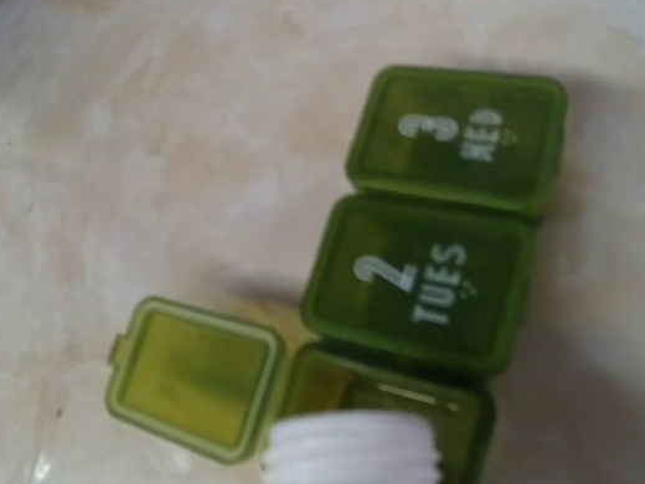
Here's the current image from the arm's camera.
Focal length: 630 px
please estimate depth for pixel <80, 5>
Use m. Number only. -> 0.235
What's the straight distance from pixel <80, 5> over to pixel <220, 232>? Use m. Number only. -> 0.135
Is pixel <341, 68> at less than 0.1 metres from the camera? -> nope
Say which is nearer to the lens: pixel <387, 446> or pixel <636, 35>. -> pixel <387, 446>
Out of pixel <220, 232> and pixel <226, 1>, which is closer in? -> pixel <220, 232>
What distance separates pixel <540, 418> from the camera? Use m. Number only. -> 0.117
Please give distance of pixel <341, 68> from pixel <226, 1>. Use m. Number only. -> 0.057
